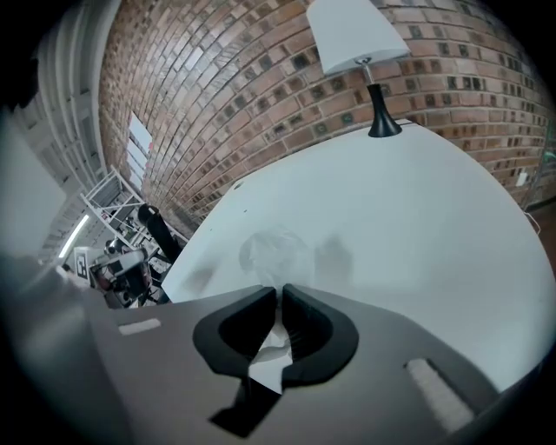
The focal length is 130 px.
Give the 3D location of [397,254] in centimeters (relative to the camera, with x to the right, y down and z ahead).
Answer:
(11.6, 3.4, 10.2)

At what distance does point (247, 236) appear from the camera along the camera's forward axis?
0.26m

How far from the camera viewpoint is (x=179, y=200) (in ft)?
3.53

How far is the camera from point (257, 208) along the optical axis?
1.063 ft

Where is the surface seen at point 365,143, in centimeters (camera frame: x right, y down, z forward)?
(22.2, -19.8, 27.8)

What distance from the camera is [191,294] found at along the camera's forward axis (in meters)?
0.22

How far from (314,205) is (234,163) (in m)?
0.57

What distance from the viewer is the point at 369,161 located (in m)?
0.22

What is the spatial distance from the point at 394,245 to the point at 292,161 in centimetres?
41.4

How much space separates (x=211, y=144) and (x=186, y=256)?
54.8cm

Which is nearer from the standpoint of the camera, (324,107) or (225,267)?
(225,267)

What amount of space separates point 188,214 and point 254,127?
3.888ft

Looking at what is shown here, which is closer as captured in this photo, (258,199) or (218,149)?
(258,199)

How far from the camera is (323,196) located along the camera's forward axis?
0.22m

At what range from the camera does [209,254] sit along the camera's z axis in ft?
0.96

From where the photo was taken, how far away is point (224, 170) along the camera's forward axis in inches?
26.88

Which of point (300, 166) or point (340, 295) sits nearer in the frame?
point (340, 295)

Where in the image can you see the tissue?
(268, 348)
